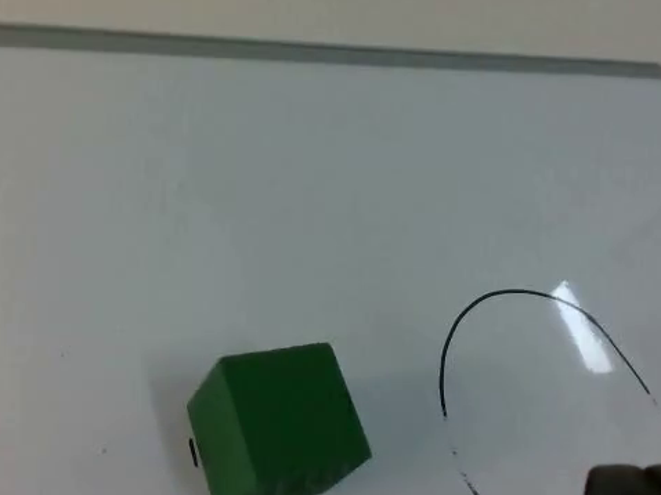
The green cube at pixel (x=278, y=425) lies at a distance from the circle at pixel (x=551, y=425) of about 18.0 cm.
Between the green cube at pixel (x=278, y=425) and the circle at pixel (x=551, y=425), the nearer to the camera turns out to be the green cube.
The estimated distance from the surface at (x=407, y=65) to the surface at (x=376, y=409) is 25.1 cm.
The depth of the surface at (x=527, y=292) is 47.8 cm.
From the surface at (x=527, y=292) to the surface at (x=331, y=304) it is 12.5 cm.
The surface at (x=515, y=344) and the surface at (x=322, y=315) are 11.0 cm apart.
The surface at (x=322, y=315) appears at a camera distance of 41.3 cm.
